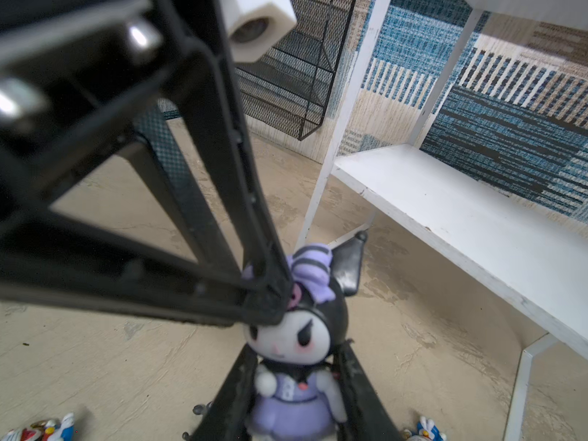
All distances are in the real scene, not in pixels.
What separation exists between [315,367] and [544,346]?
42.8 centimetres

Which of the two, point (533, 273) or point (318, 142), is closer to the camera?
point (533, 273)

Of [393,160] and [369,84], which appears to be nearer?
[393,160]

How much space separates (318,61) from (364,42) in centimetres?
40.1

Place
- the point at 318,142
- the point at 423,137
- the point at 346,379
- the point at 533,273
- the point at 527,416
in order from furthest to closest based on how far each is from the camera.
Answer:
the point at 318,142
the point at 423,137
the point at 527,416
the point at 533,273
the point at 346,379

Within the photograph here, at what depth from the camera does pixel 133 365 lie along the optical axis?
22.9cm

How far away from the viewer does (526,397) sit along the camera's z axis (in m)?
0.30

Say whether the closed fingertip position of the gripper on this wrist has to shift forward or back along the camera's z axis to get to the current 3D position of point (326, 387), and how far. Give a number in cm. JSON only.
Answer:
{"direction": "back", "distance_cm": 2.2}

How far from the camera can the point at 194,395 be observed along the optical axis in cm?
22.3

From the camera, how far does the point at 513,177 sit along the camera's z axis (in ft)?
1.72

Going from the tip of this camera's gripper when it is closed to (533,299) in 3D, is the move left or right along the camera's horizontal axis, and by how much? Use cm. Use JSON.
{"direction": "right", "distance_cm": 16.4}

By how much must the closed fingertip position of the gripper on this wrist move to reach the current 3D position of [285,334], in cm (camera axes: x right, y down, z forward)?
(-0.2, -1.9, -2.4)

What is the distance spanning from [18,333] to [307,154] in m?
0.61

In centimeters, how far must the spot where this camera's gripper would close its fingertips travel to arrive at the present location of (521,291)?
17.7

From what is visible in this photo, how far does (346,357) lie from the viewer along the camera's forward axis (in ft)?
0.27

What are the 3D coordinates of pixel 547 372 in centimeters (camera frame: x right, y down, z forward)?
(34.0, 19.0, 33.4)

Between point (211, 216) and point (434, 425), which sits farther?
point (434, 425)

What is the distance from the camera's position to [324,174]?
0.876 ft

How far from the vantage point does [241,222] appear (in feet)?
0.22

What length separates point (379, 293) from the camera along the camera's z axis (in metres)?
0.37

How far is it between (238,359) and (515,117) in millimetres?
643

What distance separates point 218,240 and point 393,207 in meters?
0.18

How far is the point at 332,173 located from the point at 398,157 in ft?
0.39

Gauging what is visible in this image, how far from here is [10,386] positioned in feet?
0.65

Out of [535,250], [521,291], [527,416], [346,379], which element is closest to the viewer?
[346,379]

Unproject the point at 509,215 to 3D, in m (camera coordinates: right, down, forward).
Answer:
(0.236, -0.005, 0.272)

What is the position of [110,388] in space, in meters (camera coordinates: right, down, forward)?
(-0.155, 0.133, 0.212)
